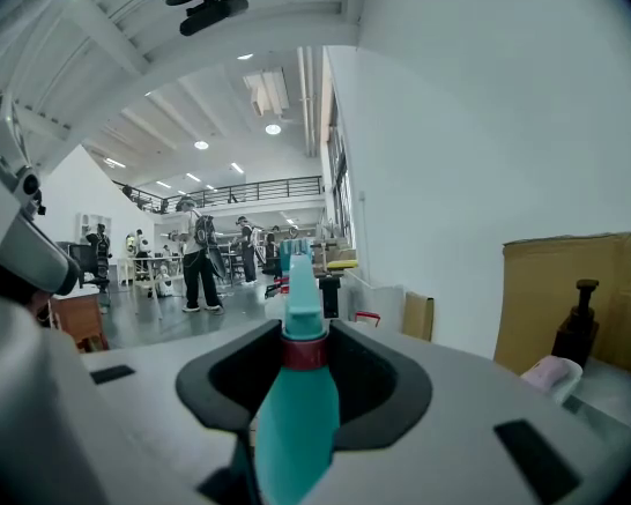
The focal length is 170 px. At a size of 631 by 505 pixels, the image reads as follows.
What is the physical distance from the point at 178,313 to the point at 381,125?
311.4 cm

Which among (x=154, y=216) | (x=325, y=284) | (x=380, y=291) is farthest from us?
(x=154, y=216)

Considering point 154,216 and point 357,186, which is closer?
point 357,186

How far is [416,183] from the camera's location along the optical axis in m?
0.736

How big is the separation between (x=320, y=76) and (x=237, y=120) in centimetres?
336.9

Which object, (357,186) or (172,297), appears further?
(172,297)

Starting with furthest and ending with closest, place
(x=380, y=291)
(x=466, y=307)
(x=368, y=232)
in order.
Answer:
(x=368, y=232) → (x=380, y=291) → (x=466, y=307)

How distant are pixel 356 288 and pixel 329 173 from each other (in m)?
5.229

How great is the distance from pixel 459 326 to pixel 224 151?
291.92 inches

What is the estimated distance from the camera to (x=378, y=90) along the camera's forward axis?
33.61 inches

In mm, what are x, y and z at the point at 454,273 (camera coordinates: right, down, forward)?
(516, 85, 551)

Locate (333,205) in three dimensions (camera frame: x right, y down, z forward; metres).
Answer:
(0.589, -1.542, 5.515)

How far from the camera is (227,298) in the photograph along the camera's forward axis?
109.81 inches

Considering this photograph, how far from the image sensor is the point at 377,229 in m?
1.371

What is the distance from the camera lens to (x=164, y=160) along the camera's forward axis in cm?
512.3

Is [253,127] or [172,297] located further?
[253,127]

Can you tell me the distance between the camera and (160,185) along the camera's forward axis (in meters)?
5.517

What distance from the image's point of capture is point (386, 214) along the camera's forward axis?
3.767 feet

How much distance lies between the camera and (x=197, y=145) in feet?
16.412

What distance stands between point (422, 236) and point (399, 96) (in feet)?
2.467

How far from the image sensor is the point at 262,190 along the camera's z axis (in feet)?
19.399

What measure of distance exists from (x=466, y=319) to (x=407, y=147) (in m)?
0.816

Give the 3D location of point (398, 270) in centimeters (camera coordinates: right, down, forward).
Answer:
(52.0, 12.1, 104.4)
